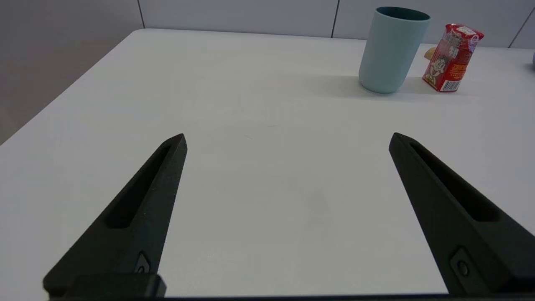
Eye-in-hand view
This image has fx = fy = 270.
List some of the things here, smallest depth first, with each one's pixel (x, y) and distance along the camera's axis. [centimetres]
1. light blue cup: [396, 34], 34.2 cm
2. red juice box: [445, 71], 40.4 cm

